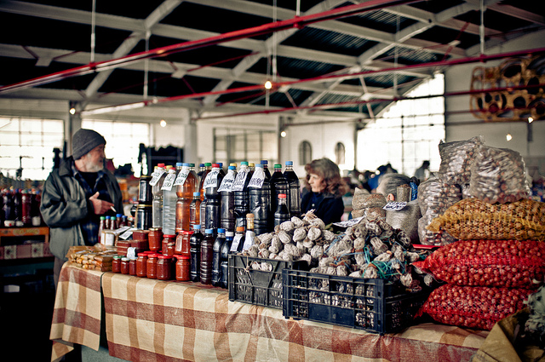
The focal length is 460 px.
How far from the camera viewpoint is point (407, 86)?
20.2 metres

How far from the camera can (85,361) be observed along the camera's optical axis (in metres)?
3.21

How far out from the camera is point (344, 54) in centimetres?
1491

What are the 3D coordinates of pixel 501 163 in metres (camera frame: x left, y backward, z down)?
(-0.95, -1.91, -0.07)

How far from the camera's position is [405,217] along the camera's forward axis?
2.69 m

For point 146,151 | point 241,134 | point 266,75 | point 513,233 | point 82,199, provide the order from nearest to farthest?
1. point 513,233
2. point 82,199
3. point 146,151
4. point 266,75
5. point 241,134

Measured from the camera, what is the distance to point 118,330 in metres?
2.87

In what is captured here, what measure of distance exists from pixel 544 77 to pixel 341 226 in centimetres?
1523

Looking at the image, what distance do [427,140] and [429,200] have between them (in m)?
18.6

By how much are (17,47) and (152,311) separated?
9.96 meters

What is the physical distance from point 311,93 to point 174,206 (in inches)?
595

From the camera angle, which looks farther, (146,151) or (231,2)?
(146,151)

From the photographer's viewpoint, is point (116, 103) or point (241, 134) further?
point (241, 134)

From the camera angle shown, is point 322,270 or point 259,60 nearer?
point 322,270

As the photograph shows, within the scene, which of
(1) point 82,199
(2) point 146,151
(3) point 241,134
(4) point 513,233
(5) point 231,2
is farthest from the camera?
(3) point 241,134

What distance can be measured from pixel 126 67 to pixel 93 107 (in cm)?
258

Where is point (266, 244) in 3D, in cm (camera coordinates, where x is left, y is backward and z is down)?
(3, -222, 30)

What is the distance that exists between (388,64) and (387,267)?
16027mm

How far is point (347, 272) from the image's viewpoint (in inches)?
74.1

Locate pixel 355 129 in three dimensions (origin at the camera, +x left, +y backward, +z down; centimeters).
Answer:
(-402, -2241, -252)

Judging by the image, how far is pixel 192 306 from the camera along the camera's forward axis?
245 centimetres

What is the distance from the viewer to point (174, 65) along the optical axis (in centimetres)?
1257

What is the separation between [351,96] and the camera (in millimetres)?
18828
